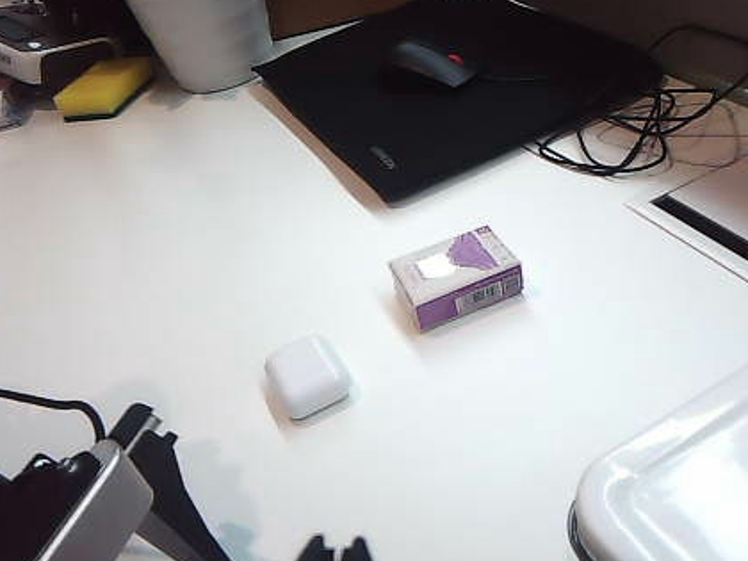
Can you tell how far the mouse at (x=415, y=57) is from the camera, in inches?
Approx. 29.6 inches
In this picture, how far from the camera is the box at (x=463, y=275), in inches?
Approx. 20.2 inches
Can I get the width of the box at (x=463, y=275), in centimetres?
Approx. 5.3 centimetres
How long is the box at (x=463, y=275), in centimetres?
Approx. 7.7 centimetres
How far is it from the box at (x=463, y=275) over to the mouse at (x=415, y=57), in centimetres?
Approx. 30.9 centimetres
